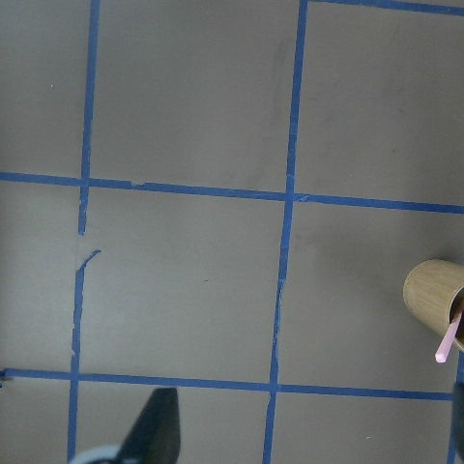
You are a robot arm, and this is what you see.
distance left right from fingers to the pale pink chopstick in inches? Round it. Tell me briefly. Looks like 5 inches to the right.
Estimate how much forward motion is left before the fingertips draw even with the pale pink chopstick. Answer in inches. Round it. Tell me briefly. 7 inches forward.
